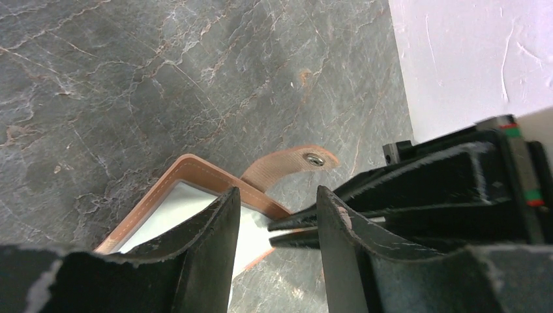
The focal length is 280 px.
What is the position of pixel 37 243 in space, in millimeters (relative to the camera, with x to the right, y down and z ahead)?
(-113, 40, 130)

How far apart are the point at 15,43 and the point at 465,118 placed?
57.8 centimetres

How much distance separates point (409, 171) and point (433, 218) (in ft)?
0.092

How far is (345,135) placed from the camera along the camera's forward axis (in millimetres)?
338

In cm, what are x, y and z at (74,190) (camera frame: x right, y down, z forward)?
(-10.4, 1.7, 14.0)

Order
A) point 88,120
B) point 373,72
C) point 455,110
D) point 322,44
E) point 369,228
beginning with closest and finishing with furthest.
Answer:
point 369,228 < point 88,120 < point 322,44 < point 373,72 < point 455,110

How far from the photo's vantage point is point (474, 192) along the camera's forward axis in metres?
0.101

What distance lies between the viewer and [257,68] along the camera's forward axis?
0.755ft

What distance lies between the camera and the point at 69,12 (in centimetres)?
13.7

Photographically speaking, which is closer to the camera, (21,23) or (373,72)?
(21,23)

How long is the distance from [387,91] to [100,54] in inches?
15.05

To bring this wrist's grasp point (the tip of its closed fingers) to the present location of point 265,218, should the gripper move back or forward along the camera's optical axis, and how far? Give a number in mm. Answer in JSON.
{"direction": "forward", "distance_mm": 23}

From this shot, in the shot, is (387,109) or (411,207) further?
(387,109)

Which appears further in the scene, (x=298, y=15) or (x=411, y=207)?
(x=298, y=15)

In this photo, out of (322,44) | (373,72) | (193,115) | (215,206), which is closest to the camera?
(215,206)

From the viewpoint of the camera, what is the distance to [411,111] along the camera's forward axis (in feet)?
1.690

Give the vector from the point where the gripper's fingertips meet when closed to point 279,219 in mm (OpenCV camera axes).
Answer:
(1, 19, 23)

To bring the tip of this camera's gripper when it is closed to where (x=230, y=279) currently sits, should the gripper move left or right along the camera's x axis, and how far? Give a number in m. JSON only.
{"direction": "left", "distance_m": 0.019}

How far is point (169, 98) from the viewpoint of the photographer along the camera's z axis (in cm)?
17.6

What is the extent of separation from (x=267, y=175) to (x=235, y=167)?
0.183 feet

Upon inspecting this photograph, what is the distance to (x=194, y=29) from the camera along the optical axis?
0.614 ft

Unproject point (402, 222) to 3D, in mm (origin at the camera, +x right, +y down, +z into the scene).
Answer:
(61, 32, 140)

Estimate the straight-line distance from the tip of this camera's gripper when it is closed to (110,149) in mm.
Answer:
93

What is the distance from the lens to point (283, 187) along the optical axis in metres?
0.257

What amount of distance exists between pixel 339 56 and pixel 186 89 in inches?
7.93

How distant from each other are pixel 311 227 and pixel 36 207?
137 mm

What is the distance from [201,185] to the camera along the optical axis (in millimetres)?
152
